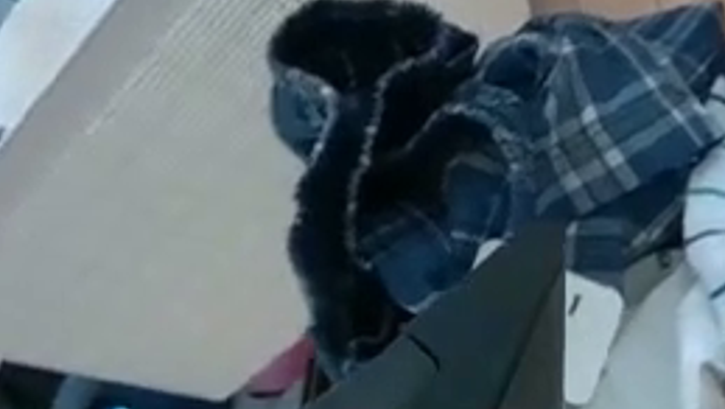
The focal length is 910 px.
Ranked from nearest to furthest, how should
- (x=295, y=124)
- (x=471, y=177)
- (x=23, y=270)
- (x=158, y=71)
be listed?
1. (x=471, y=177)
2. (x=295, y=124)
3. (x=158, y=71)
4. (x=23, y=270)

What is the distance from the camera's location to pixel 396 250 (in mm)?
300

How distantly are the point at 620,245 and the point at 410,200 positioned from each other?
0.248 feet

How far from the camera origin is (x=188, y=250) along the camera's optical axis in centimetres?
53.6

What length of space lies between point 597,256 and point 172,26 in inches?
8.47

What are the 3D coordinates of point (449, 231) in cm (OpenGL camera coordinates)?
(2.9, -0.9, -29.9)

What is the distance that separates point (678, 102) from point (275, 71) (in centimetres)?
14.2

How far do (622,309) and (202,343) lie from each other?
33.9 centimetres

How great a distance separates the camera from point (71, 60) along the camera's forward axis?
42.7 cm

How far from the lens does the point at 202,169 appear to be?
487mm

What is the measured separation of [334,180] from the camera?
0.975ft

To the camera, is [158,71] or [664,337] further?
[158,71]

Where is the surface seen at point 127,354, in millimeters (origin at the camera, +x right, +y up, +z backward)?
(-136, -88, -607)

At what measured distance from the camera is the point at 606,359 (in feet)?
1.09

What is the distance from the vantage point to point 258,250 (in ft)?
1.78

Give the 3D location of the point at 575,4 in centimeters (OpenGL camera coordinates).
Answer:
(12.7, 12.0, -53.0)

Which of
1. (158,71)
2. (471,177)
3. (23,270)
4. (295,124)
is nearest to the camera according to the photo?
(471,177)

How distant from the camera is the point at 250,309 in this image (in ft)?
1.92

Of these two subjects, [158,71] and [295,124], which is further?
[158,71]

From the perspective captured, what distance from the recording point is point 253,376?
0.65 metres

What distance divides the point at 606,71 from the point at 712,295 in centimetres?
9.2

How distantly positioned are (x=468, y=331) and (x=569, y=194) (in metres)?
0.24
